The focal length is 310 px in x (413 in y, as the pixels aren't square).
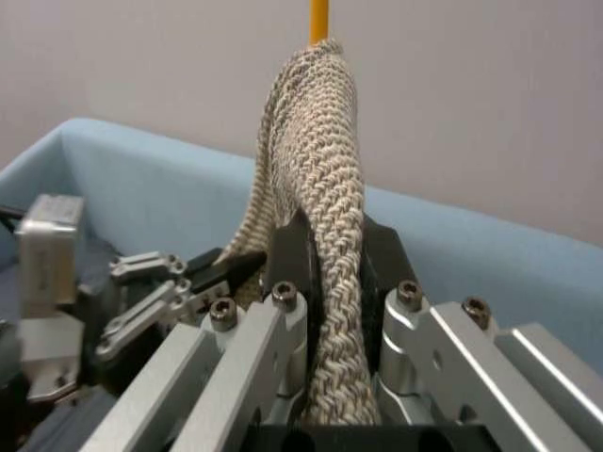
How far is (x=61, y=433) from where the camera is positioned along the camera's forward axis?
631mm

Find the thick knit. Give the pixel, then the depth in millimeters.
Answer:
[326, 217], 117 millimeters

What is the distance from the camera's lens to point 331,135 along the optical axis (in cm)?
13.0

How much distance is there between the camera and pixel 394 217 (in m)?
0.650

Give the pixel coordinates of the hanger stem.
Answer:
[318,19]
